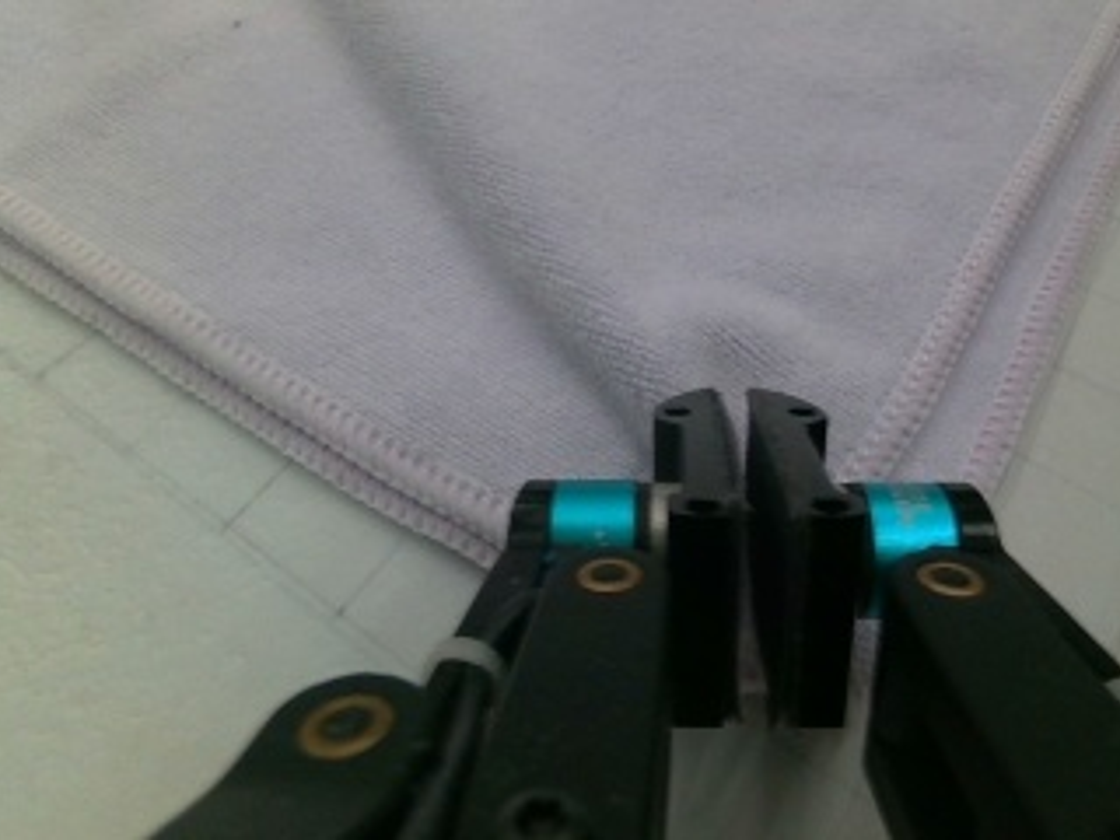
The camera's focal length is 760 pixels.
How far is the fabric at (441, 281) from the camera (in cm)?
13.9
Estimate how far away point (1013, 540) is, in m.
0.114
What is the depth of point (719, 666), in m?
0.079
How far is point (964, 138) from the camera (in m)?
0.157
